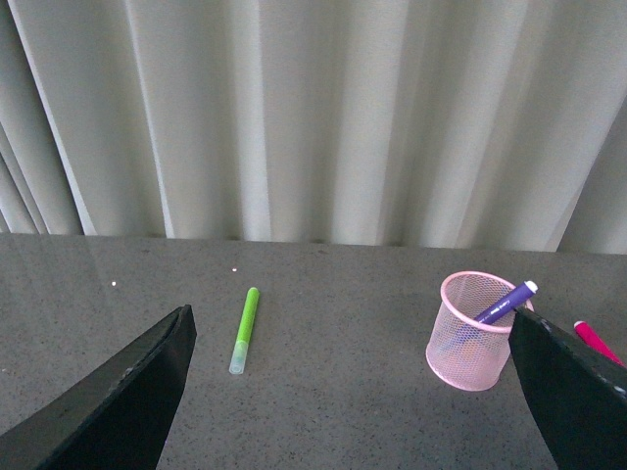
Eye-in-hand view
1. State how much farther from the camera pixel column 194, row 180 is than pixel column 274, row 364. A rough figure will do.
roughly 18 centimetres
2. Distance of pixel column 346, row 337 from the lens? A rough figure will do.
roughly 48 centimetres
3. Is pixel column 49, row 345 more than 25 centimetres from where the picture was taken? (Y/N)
Y
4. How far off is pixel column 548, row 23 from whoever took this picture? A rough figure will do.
roughly 50 centimetres
